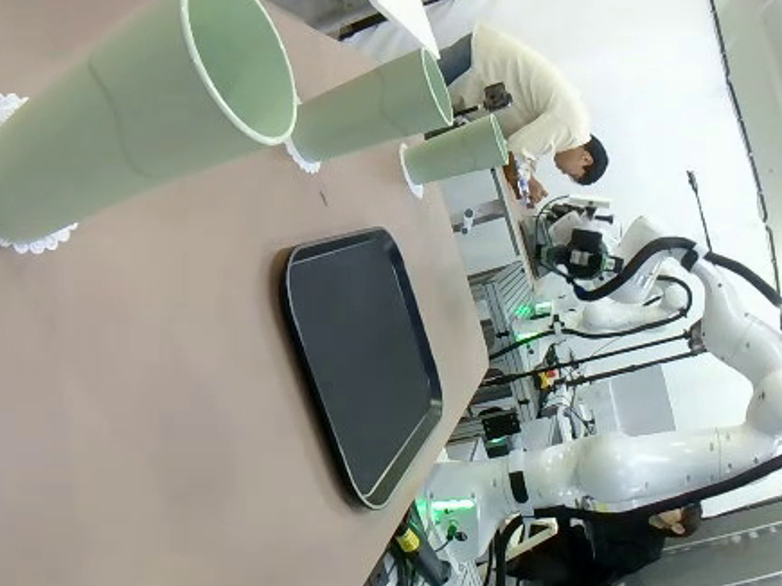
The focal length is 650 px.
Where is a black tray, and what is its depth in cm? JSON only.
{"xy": [349, 301], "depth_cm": 68.4}
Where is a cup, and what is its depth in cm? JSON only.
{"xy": [186, 88], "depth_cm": 21.0}
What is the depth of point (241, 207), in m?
0.52
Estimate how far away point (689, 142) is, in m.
3.38
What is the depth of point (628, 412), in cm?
282.4
